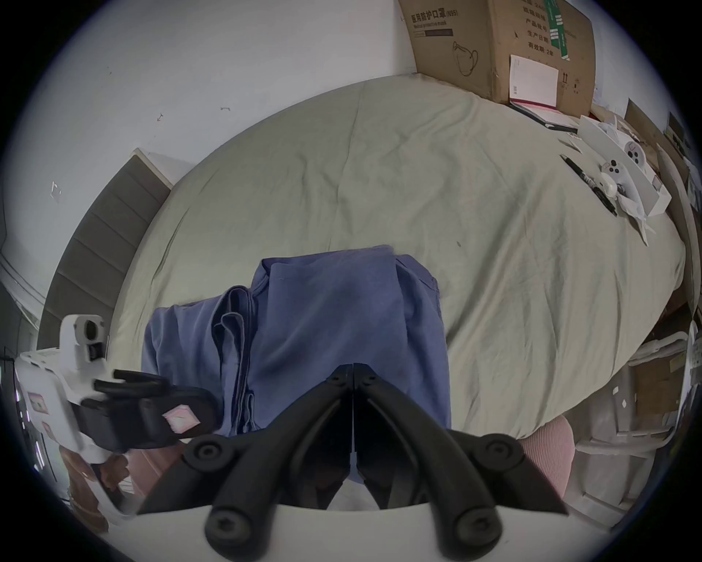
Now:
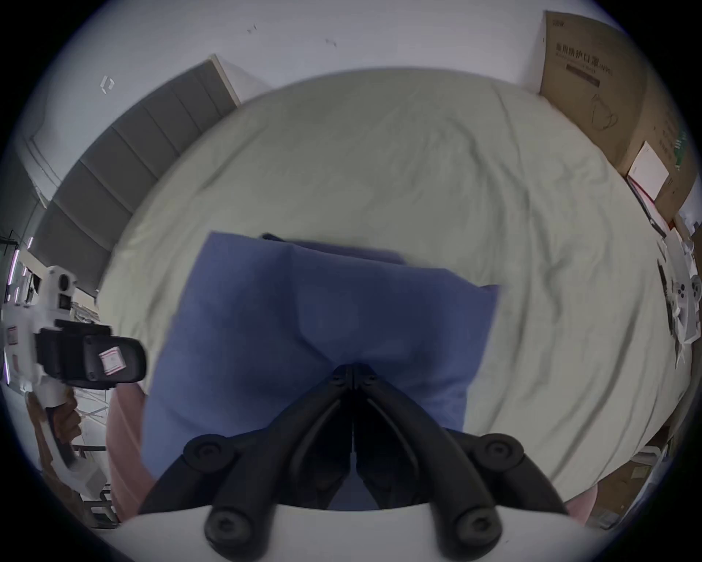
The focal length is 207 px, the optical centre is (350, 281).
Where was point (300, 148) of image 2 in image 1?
[206, 223]
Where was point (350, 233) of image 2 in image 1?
[226, 272]
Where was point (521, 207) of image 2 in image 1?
[328, 203]
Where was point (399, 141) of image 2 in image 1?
[258, 194]
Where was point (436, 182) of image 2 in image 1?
[271, 217]
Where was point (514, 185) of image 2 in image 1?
[328, 187]
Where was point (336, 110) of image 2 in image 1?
[228, 180]
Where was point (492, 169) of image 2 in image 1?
[313, 184]
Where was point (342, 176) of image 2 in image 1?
[225, 236]
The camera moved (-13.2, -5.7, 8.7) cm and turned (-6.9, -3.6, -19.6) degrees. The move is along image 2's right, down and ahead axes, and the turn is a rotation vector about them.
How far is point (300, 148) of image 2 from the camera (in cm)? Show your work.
In image 1: (206, 223)
Lens distortion: too large to triangulate
Depth ~ 24.1 cm
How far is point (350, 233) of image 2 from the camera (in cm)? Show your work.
In image 1: (226, 272)
Lens distortion: too large to triangulate
Depth ~ 16.2 cm
